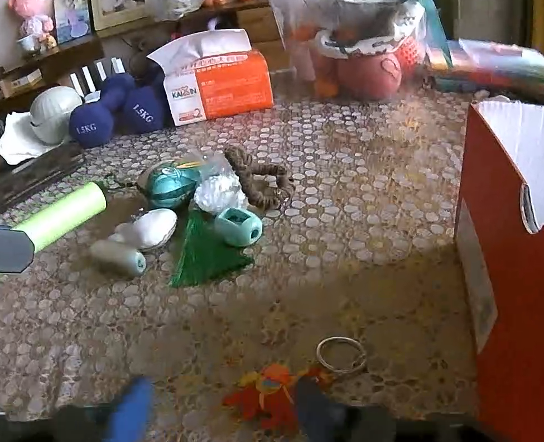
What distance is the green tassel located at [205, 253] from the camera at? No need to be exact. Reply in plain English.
About 0.31 meters from the camera.
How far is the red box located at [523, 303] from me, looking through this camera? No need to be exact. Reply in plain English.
Depth: 0.15 meters.
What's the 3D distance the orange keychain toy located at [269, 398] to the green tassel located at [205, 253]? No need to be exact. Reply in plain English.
I'd say 0.14 meters.
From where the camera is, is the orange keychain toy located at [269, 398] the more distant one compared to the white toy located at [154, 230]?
No
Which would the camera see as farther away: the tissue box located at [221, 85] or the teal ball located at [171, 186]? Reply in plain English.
The tissue box, I'd say.
